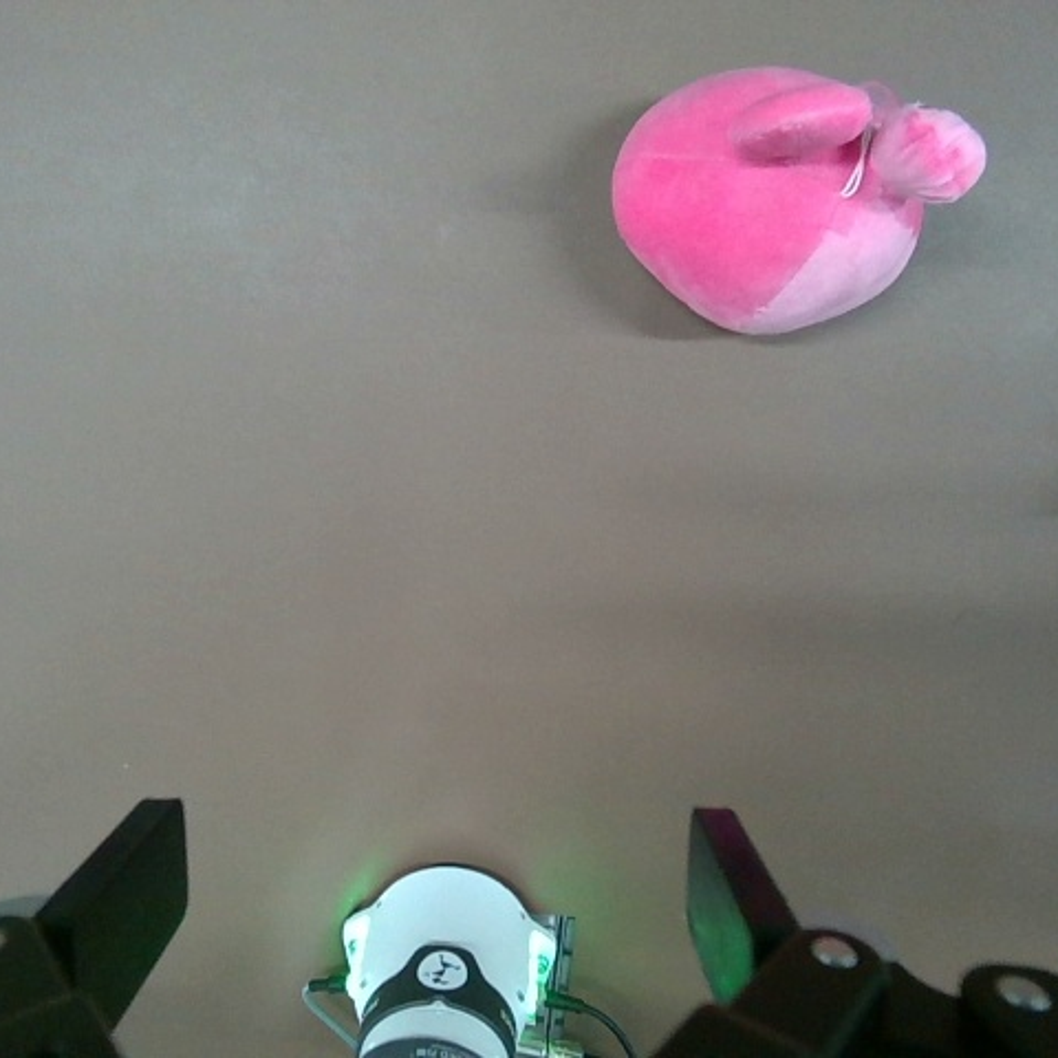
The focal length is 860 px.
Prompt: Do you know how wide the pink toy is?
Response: Approximately 16.3 cm.

